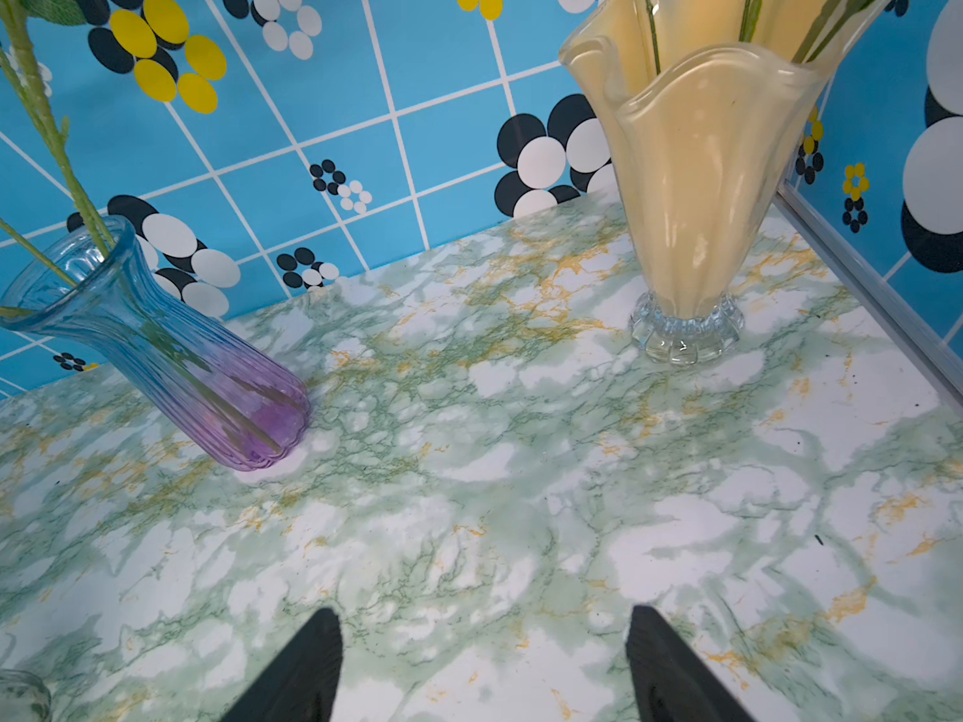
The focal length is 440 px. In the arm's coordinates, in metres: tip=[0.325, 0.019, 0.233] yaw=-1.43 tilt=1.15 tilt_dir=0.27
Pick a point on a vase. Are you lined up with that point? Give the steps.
Vase: pixel (237, 403)
Spot straight below the gripper: (574, 712)
Offset right in the picture ≈ -0.257 m
Offset up in the picture ≈ 0.204 m
Picture right, in the arm's axes = (cos(yaw), sin(yaw)) = (cos(-1.43), sin(-1.43)) = (0.140, -0.990)
Picture up, in the arm's axes = (-sin(yaw), cos(yaw)) = (0.990, 0.140)
Move = offset right × picture right + offset up × picture up = -0.257 × (0.140, -0.990) + 0.204 × (0.990, 0.140) = (0.166, 0.283) m
New position = tip + move = (0.325, 0.019) + (0.166, 0.283) = (0.491, 0.302) m
Length of the move = √(0.166² + 0.283²) = 0.328 m
Lined up (within 0.02 m)? 0.328 ≥ 0.02, so no
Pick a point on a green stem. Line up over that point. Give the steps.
Green stem: pixel (102, 235)
Spot straight below the gripper: (574, 712)
Offset right in the picture ≈ -0.258 m
Offset up in the picture ≈ 0.232 m
Picture right, in the arm's axes = (cos(yaw), sin(yaw)) = (cos(-1.43), sin(-1.43)) = (0.140, -0.990)
Picture up, in the arm's axes = (-sin(yaw), cos(yaw)) = (0.990, 0.140)
Move = offset right × picture right + offset up × picture up = -0.258 × (0.140, -0.990) + 0.232 × (0.990, 0.140) = (0.194, 0.288) m
New position = tip + move = (0.325, 0.019) + (0.194, 0.288) = (0.519, 0.307) m
Length of the move = √(0.194² + 0.288²) = 0.347 m
Lined up already (within 0.02 m)? 0.347 ≥ 0.02, so no
